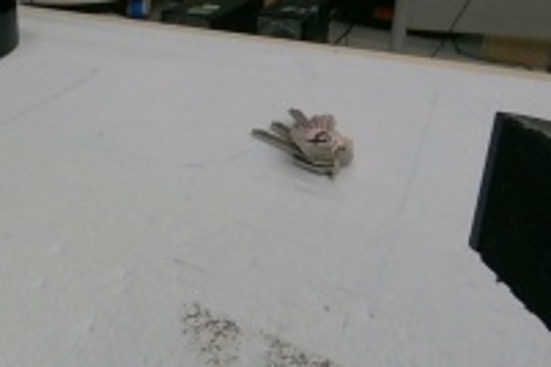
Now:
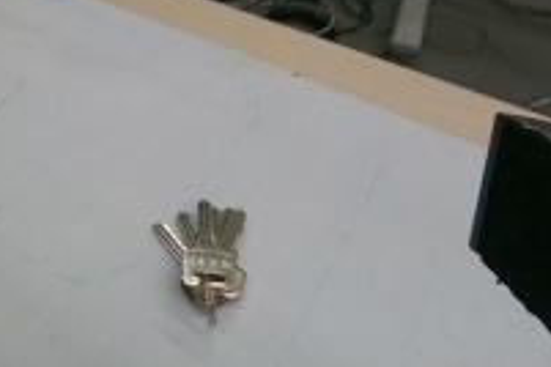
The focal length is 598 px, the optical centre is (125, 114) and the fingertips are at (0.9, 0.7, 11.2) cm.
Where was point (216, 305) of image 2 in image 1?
[331, 167]
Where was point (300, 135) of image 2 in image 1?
[357, 78]
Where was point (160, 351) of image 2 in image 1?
[293, 197]
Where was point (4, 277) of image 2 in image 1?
[126, 169]
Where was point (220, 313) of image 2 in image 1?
[336, 173]
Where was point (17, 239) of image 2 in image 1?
[129, 148]
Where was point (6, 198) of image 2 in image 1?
[109, 128]
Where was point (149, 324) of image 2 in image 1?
[274, 183]
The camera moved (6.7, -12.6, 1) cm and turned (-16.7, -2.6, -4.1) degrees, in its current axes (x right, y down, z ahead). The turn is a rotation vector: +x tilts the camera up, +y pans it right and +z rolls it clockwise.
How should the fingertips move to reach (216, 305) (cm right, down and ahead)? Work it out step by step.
Match in image 1: (331, 167)
Lens distortion: small
Without the rotation = (331, 167) rotated by (16.7, 2.6, 4.1) degrees = (367, 7)
Parallax in y = 7 - 305 = -298 px
Pixels from centre = 7 - 114 = -107 px
Depth = (focal length * move down - pixels from centre * move ahead) / parallax = (598 * (-12.6) - (-107) * 1) / (-298) = (-7534.8 - (-107)) / (-298) = -7427.8 / (-298) = 24.9 cm
Right of the camera = (x - centre x) * depth / focal length = (216 - 125) * 24.9 / 598 = 3.8 cm
Down from the camera = (y - centre y) * depth / focal length = (305 - 114) * 24.9 / 598 = 8.0 cm
From the fingertips = (right, down, depth) - fingertips = (3.8, 8.0, 24.9) - (0.9, 0.7, 11.2) = (2.9, 7.3, 13.7) cm
Would the fingertips close on that exact spot? no
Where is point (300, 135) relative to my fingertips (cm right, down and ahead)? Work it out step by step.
Match in image 1: (357, 78)
Lens distortion: small
Without the rotation = (357, 78) rotated by (16.7, 2.6, 4.1) degrees = (413, -88)
Parallax in y = -88 - 135 = -223 px
Pixels from centre = -88 - 114 = -202 px
Depth = (focal length * move down - pixels from centre * move ahead) / parallax = (598 * (-12.6) - (-202) * 1) / (-223) = (-7534.8 - (-202)) / (-223) = -7332.8 / (-223) = 32.9 cm
Right of the camera = (x - centre x) * depth / focal length = (300 - 125) * 32.9 / 598 = 9.6 cm
Down from the camera = (y - centre y) * depth / focal length = (135 - 114) * 32.9 / 598 = 1.2 cm
From the fingertips = (right, down, depth) - fingertips = (9.6, 1.2, 32.9) - (0.9, 0.7, 11.2) = (8.7, 0.5, 21.7) cm
Would the fingertips close on that exact spot? no
